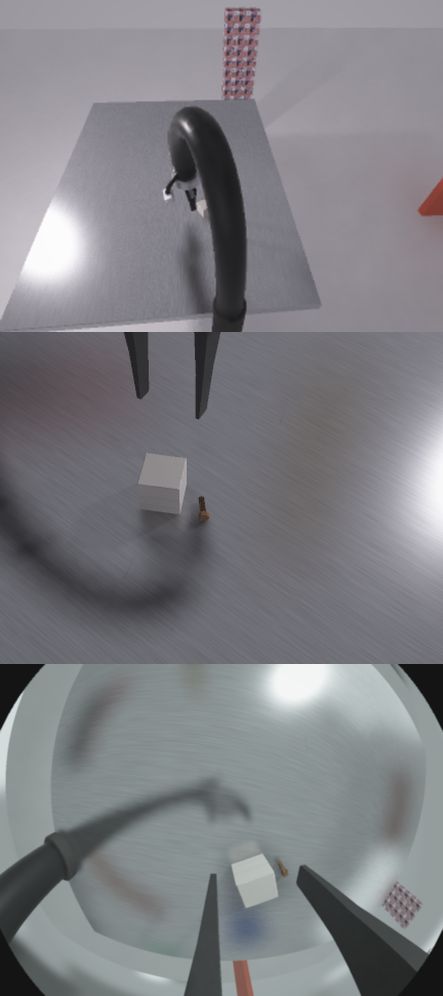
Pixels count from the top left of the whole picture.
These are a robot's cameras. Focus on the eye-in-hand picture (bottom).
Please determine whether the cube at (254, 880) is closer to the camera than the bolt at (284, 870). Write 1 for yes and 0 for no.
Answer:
1
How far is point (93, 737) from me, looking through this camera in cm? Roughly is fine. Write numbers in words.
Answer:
Eleven centimetres.
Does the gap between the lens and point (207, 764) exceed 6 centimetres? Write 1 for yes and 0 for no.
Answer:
1
